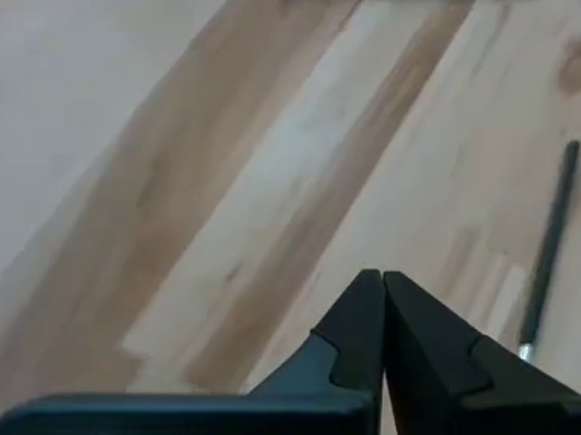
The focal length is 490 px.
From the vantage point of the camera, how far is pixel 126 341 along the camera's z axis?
0.174 metres

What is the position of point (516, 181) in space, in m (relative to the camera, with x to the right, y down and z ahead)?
(0.106, -0.017, 0.220)

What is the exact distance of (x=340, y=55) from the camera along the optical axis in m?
0.207

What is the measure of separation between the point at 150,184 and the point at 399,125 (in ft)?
0.343

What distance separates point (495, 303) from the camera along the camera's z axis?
20.9 centimetres

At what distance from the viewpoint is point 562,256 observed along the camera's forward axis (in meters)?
0.221

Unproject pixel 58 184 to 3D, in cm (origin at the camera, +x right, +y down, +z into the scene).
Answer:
(-7.8, -1.1, 17.5)

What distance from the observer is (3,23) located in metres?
0.178

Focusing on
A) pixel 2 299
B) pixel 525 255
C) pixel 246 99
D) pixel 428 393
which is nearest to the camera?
pixel 428 393

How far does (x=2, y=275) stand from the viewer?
0.551 ft

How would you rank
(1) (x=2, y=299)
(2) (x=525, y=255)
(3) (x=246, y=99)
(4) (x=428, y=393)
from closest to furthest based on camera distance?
(4) (x=428, y=393) → (1) (x=2, y=299) → (3) (x=246, y=99) → (2) (x=525, y=255)

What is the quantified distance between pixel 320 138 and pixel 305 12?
5.4cm

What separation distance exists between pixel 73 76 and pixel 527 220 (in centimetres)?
19.7

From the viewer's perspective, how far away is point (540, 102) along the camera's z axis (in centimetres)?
22.9

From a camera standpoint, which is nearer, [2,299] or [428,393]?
[428,393]

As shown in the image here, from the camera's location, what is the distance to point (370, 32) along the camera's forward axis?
0.694ft

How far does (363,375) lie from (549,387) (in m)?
0.023

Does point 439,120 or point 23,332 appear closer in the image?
point 23,332

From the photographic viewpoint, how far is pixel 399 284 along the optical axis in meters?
0.097

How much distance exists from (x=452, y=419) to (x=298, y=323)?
0.131 m

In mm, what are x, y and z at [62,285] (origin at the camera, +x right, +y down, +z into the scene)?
(-75, 23, 171)

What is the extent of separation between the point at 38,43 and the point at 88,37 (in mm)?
16

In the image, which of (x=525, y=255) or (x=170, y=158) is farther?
(x=525, y=255)
